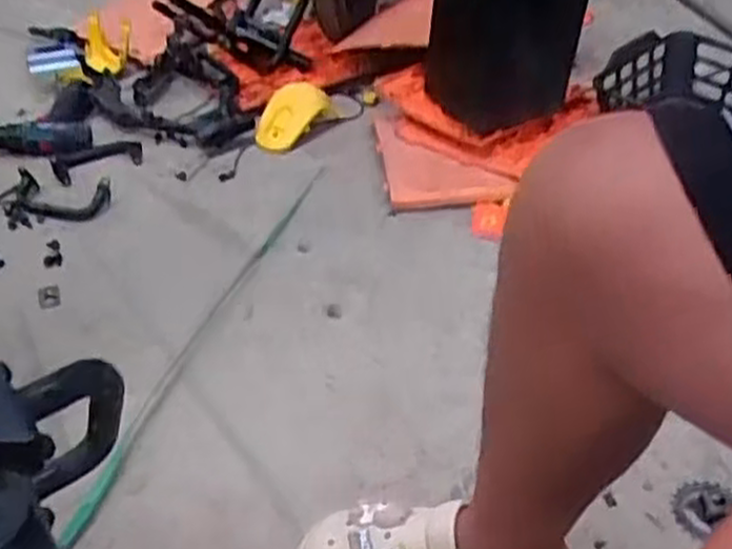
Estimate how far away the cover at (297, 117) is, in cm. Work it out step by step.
Endpoints: (318, 86), (258, 147)
Actual size ≈ 14.8 cm
Apparent size = √((318 - 258)² + (147 - 86)²) = 86 px
Focal length ≈ 840 px
Distance = focal length · actual size / apparent size = 840 · 14.8 / 86 = 144.6 cm
